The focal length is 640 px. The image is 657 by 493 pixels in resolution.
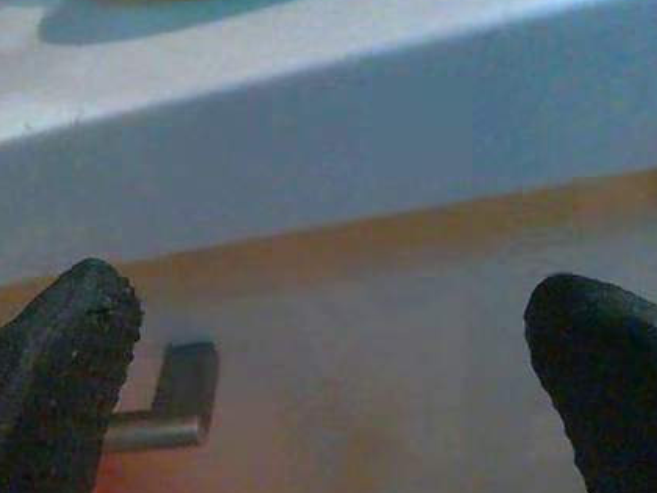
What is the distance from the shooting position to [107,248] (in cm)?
14.3

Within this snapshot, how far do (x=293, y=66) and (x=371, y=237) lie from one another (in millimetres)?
49

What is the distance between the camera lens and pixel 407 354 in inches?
7.43

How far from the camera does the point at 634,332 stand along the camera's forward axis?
0.260 ft

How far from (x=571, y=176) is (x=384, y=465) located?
0.144 metres

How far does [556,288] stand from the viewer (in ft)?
0.325

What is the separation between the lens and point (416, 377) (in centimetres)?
19.7

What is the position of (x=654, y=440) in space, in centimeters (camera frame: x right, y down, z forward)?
(3.7, 2.2, 7.4)

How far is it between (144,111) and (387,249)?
0.215ft

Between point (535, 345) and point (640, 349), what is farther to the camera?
point (535, 345)

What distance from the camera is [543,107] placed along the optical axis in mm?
118

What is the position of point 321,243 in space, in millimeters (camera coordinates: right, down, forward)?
(-2, -1, 153)

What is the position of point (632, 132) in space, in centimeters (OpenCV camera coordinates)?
(5.6, -2.1, 12.0)

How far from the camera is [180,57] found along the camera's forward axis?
0.134m

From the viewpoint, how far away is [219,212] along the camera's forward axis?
0.135 meters

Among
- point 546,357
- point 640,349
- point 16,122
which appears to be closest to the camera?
point 640,349

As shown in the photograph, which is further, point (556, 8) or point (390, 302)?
point (390, 302)

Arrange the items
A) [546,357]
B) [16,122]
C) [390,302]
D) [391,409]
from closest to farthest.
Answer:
[546,357], [16,122], [390,302], [391,409]

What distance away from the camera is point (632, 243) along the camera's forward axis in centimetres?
15.4

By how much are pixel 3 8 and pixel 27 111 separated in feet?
0.350

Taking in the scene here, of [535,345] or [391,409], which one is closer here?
[535,345]

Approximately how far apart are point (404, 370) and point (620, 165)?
3.67 inches

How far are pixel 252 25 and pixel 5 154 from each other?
60 millimetres
